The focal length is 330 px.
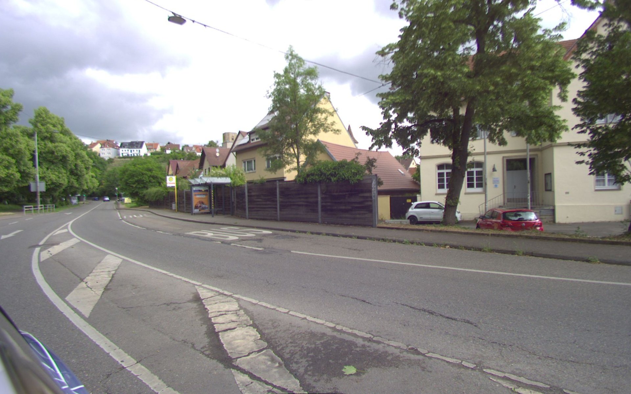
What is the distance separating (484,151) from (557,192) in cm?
456

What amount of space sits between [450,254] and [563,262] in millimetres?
2180

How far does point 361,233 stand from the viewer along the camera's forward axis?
38.5ft

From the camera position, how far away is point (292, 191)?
1650 centimetres

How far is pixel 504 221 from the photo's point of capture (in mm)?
13204

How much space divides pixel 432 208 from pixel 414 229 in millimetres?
11161

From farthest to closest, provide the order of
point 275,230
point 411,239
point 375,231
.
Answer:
1. point 275,230
2. point 375,231
3. point 411,239

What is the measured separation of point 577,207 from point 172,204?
34.6 m

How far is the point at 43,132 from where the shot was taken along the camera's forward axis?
48.0 meters

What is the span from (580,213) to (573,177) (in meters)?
2.06

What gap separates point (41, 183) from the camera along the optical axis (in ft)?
141

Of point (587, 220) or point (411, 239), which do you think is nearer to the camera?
point (411, 239)

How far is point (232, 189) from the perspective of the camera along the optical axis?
23263 millimetres

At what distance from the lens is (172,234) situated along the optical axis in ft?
49.4

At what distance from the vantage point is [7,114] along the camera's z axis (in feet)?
114

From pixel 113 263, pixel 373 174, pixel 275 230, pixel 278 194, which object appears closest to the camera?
pixel 113 263

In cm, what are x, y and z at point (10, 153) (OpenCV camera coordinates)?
(-3069, -422, 3354)

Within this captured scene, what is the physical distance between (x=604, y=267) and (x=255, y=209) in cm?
1536

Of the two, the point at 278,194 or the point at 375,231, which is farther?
the point at 278,194

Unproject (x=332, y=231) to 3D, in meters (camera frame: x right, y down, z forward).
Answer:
(0.83, 1.32, 12.63)

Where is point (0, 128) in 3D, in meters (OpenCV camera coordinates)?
(-32.08, -6.80, 33.96)

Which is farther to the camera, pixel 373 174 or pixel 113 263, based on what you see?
pixel 373 174

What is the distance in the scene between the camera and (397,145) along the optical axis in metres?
16.1
